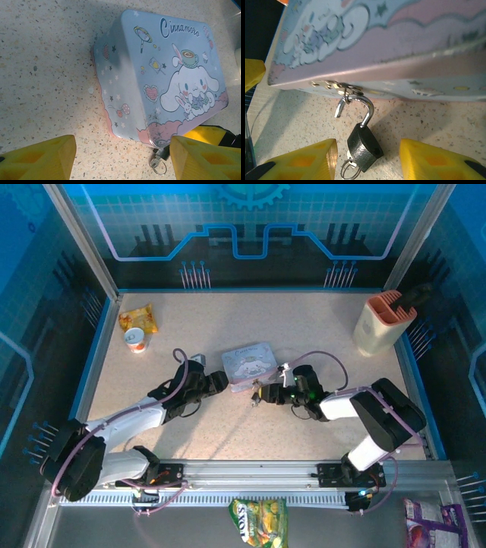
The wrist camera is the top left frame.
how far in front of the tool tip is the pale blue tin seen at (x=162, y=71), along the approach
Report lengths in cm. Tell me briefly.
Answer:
Around 7.0 cm forward.
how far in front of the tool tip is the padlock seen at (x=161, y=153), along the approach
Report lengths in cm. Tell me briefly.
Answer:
Around 8.0 cm forward.
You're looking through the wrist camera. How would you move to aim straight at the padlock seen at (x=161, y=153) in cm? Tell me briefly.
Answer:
It needs 5.7 cm right and 10.6 cm down.
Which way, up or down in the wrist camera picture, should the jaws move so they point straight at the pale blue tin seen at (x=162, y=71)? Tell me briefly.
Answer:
I'd say up.
